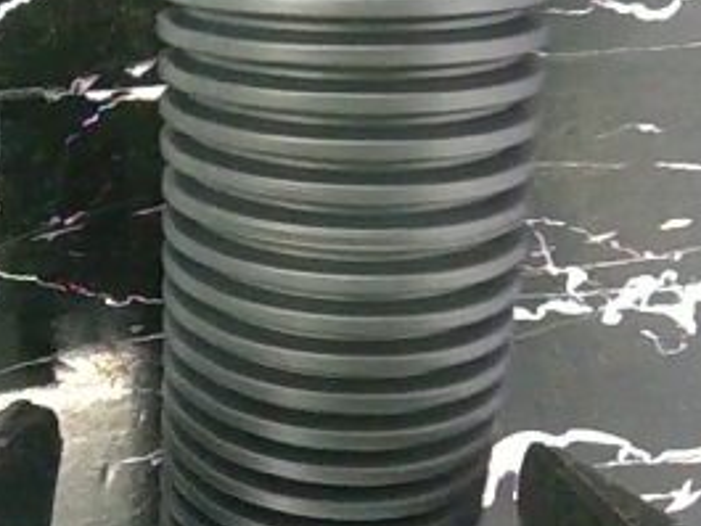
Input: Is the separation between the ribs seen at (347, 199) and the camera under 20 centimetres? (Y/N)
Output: Y
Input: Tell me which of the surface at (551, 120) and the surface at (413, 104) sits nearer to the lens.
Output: the surface at (413, 104)
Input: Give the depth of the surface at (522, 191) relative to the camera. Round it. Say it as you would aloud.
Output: twelve centimetres
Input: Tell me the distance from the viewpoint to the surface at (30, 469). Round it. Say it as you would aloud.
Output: thirteen centimetres
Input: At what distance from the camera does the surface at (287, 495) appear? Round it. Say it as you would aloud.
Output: twelve centimetres
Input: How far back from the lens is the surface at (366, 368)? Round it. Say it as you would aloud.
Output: twelve centimetres
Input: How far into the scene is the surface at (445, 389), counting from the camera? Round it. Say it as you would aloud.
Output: twelve centimetres
